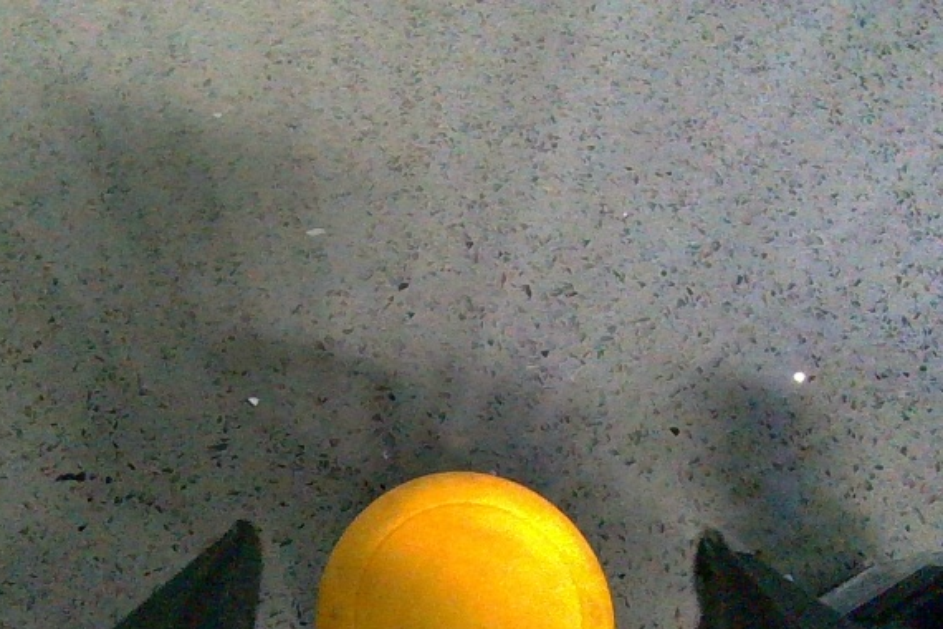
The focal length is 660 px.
Measured left/right from the fingertips, the yellow button sits 2 millimetres to the left.
